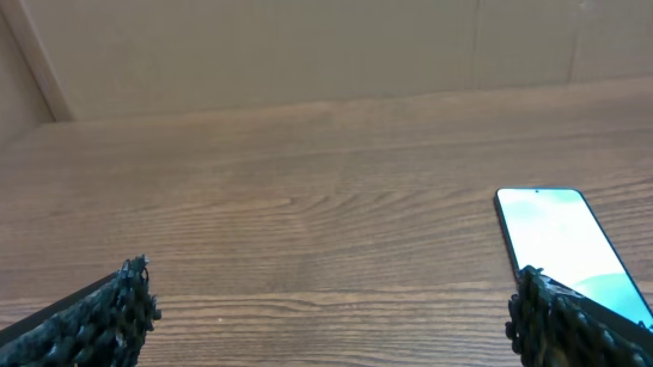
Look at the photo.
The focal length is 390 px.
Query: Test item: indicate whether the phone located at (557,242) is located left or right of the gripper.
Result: right
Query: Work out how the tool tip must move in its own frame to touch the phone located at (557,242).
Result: 17.4 cm right; 12.4 cm down; 17.1 cm forward
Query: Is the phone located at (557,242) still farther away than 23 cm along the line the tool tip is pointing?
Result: no
